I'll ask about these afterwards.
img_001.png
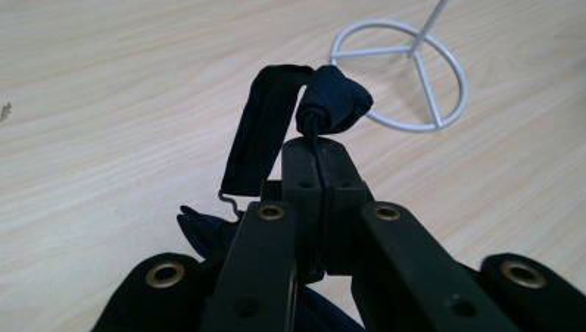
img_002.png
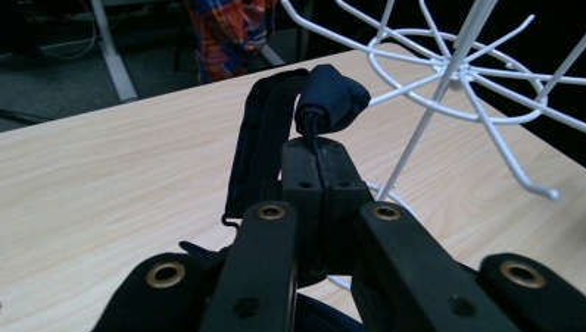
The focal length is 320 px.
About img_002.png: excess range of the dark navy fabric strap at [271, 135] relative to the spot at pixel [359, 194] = 6.0 cm
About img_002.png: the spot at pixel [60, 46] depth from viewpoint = 159.8 cm
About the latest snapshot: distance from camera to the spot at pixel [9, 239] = 28.7 cm
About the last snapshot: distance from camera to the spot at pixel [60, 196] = 32.3 cm
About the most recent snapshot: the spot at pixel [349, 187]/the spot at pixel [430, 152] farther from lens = The spot at pixel [430, 152]
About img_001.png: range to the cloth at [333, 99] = 12.0 cm
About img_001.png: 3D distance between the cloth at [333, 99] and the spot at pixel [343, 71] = 19.5 cm
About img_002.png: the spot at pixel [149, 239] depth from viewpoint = 30.6 cm
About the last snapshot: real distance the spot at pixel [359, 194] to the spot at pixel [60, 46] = 203.3 cm
